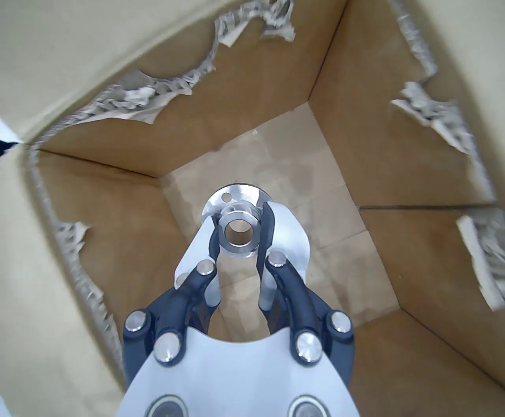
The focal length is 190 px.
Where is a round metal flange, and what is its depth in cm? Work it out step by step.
Location: (235, 203)
Endpoints: (223, 251), (243, 183)
Apparent span = √((243 - 223)² + (251 - 183)²) = 71 px
Physical span ≈ 4.8 cm
Depth = focal length × physical span / apparent span = 190 × 4.8 / 71 = 12.8 cm
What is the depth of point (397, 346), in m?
0.185
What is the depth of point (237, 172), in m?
0.252
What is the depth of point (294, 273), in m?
0.077
